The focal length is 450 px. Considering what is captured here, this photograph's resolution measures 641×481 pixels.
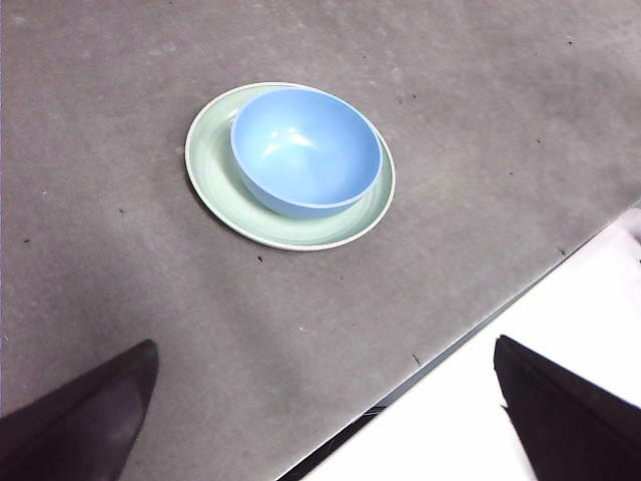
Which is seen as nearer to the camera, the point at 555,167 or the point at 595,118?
the point at 555,167

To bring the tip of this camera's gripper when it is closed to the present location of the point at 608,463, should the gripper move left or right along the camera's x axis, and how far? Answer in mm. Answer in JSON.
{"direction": "right", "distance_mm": 48}

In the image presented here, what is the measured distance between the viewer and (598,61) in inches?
27.59

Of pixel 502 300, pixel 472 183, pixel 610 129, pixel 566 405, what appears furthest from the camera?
pixel 610 129

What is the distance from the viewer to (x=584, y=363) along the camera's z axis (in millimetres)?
421

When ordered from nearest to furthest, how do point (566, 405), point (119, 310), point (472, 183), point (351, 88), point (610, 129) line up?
point (566, 405)
point (119, 310)
point (472, 183)
point (351, 88)
point (610, 129)

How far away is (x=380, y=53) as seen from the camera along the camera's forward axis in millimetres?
584

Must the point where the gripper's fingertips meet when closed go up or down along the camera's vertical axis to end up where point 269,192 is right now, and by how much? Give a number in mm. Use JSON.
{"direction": "up", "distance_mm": 69}

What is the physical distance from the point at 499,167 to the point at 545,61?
0.834 ft

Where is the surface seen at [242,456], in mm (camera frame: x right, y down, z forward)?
(-59, 149, 317)

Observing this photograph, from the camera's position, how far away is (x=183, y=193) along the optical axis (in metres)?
0.41

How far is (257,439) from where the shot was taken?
1.064 feet

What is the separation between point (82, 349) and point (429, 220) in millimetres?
325

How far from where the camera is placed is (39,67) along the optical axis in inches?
17.57

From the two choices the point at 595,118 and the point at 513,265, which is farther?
the point at 595,118

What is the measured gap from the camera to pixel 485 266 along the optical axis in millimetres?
450

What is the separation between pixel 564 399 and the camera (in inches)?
3.52

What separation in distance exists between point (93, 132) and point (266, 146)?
0.16 metres

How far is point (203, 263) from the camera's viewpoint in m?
0.38

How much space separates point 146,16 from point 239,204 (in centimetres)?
27.2

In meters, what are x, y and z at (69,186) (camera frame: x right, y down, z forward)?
(-0.220, -0.046, 0.389)

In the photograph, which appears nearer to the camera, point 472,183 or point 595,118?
point 472,183

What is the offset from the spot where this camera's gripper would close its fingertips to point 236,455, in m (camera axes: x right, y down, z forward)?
(-0.064, 0.119, 0.193)

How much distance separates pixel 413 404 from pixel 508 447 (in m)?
0.08

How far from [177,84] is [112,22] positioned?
0.11 m

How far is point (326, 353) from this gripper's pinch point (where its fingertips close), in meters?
0.25

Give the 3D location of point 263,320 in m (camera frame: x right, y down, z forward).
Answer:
(-0.052, 0.064, 0.369)
